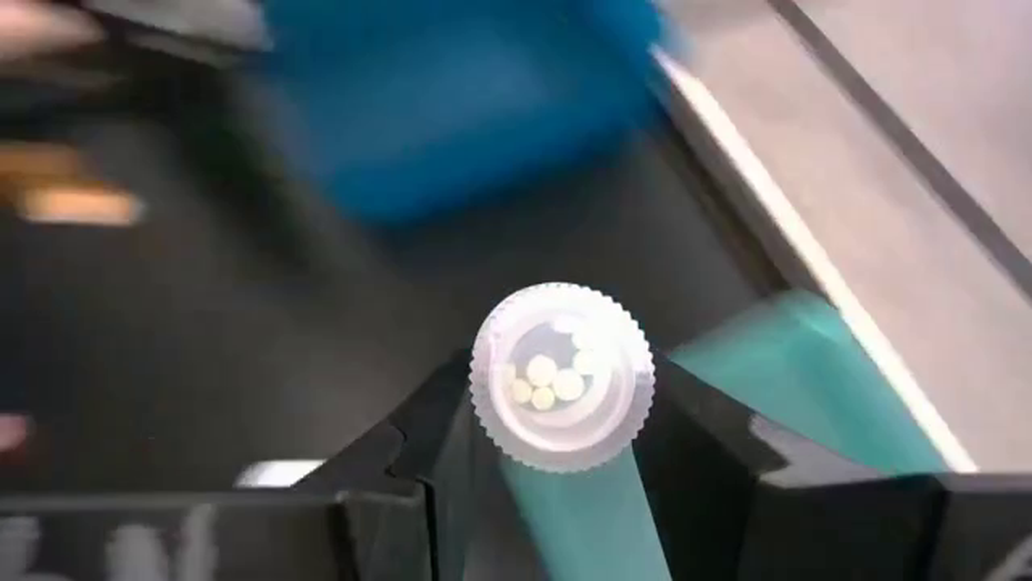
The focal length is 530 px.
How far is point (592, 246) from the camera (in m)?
0.367
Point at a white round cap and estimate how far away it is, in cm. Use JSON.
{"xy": [560, 373], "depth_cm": 9.4}
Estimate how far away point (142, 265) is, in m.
0.368
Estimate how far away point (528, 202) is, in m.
0.382
